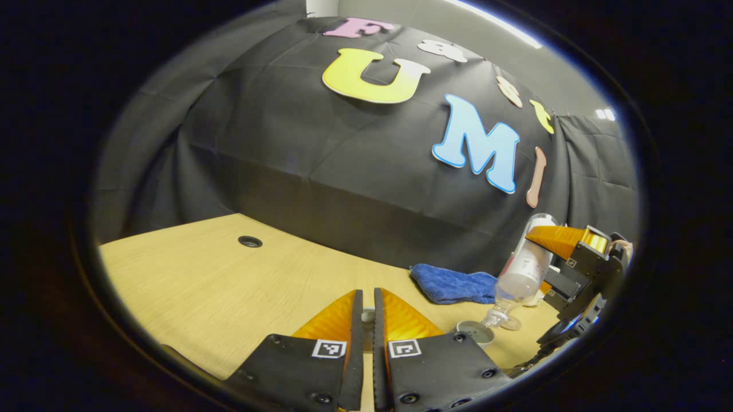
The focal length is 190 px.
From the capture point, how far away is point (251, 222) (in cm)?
47.0

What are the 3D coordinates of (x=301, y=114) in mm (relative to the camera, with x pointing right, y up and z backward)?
(-190, 325, -441)

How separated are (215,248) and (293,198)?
0.27m

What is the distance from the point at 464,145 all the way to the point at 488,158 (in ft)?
0.38

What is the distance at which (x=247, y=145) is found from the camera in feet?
1.42

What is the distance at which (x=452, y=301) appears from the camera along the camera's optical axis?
343mm

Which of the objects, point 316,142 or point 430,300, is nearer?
point 430,300

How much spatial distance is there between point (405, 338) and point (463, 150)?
0.61 meters

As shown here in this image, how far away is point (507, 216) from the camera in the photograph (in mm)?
542

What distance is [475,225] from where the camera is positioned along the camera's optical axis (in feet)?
1.76

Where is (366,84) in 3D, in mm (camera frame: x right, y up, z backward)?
(1, 456, -447)

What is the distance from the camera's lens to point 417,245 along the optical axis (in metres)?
0.53

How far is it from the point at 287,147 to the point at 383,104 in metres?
0.32

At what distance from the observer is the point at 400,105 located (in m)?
0.48

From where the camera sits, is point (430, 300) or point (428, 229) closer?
point (430, 300)

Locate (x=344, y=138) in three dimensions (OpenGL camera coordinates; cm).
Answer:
(-6.1, 23.2, -47.2)

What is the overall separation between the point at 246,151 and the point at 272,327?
20.60 inches

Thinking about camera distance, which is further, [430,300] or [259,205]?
[259,205]

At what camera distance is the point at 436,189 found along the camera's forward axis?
51.2 cm

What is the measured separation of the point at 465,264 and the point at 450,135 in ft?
1.64

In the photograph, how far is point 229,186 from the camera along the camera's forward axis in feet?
1.50
